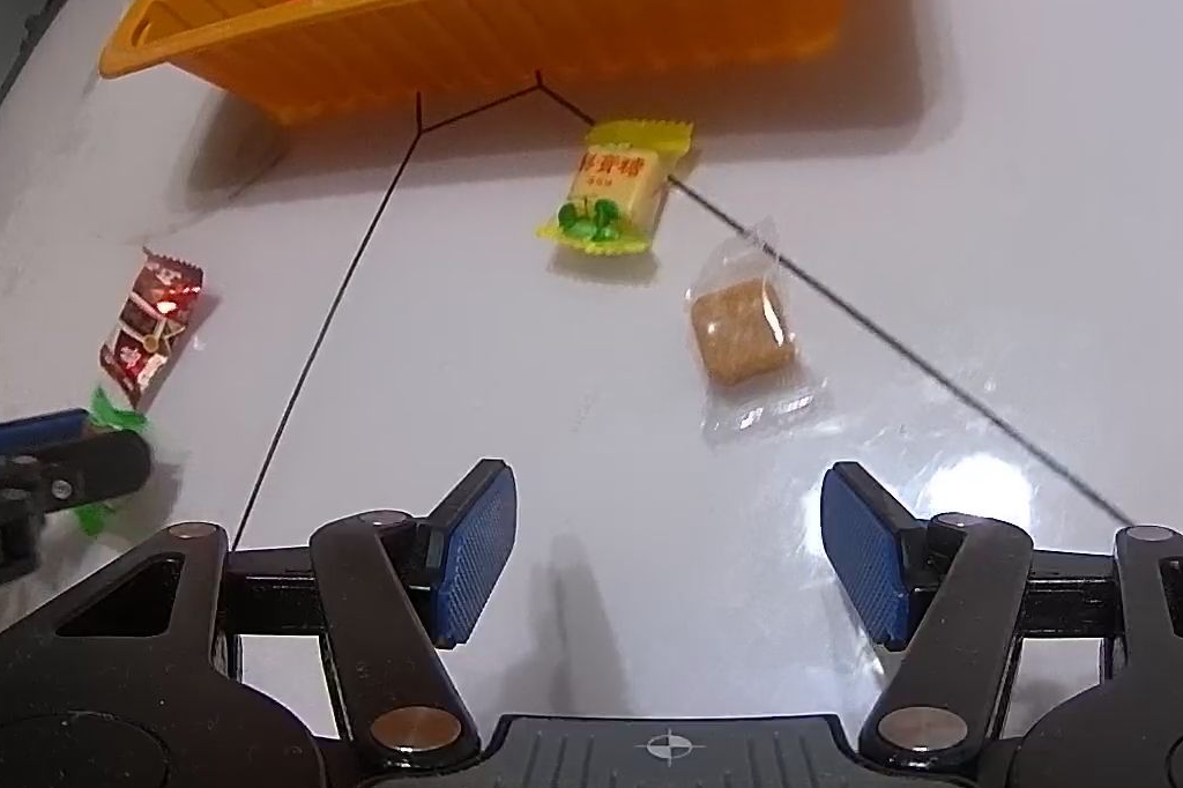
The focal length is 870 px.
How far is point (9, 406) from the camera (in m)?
0.285
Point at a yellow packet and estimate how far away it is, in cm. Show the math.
Position in the image: (622, 179)
Edge pixels: (578, 165), (663, 199)
Size in the image = √((663 − 578)² + (199 − 165)²) = 92 px
Actual size ≈ 2.6 cm
Distance = focal length × actual size / size in the image = 870 × 2.6 / 92 = 24.6 cm
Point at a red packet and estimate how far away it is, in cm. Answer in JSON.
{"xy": [153, 320], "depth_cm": 26.1}
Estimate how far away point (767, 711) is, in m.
0.170
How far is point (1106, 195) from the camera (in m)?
0.210
